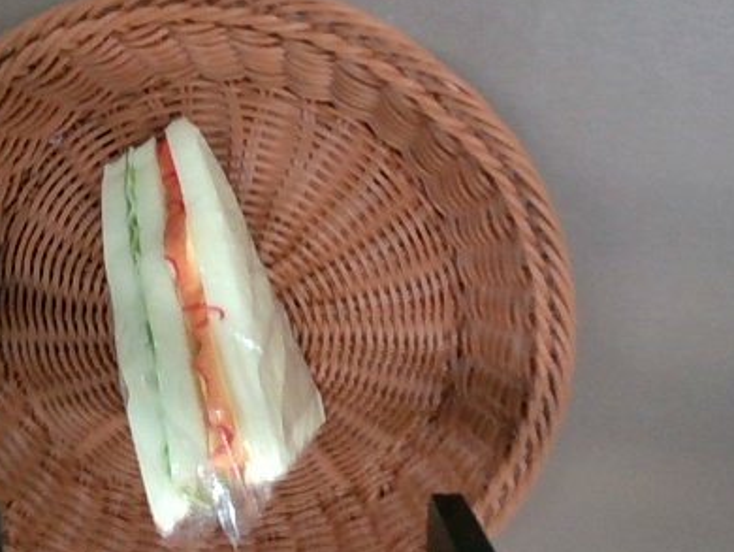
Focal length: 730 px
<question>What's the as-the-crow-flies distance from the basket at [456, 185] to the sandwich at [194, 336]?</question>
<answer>approximately 12.3 centimetres</answer>
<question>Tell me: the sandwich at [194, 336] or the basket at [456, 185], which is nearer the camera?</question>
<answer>the sandwich</answer>
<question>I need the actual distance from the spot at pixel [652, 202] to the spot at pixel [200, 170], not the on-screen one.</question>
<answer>approximately 20.6 centimetres</answer>
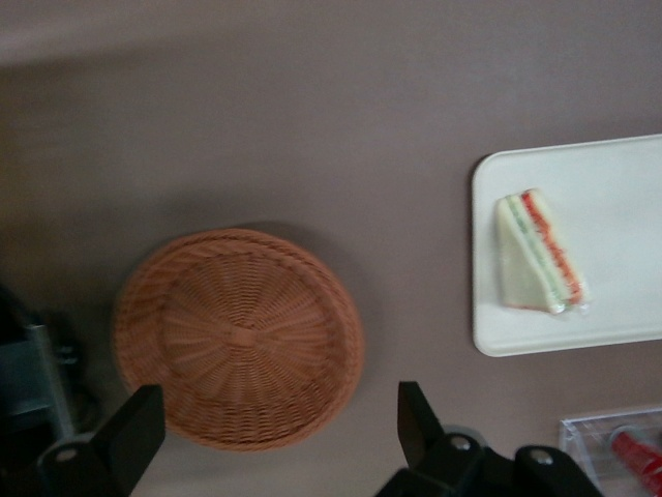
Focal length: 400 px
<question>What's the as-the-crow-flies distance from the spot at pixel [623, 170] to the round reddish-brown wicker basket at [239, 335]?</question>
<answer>approximately 51.1 centimetres</answer>
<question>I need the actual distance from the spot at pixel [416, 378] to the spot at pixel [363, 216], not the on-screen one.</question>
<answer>approximately 23.9 centimetres</answer>
